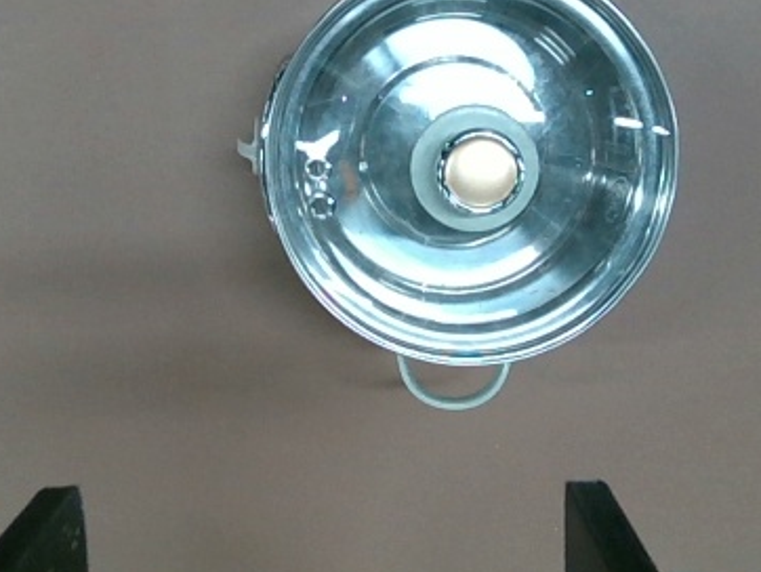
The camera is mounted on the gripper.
**Check: the pot at (471, 181) lies to the left of the end effector?**
No

**How far is the pot at (471, 181) from me, looking through this camera? A rough figure will do. Don't use digits.**
Forty-three centimetres

**In the wrist cam, what up/down offset separates the end effector's pointing axis from the pot at (471, 181)? A rough figure will do. Don't use digits.**
Up by four centimetres

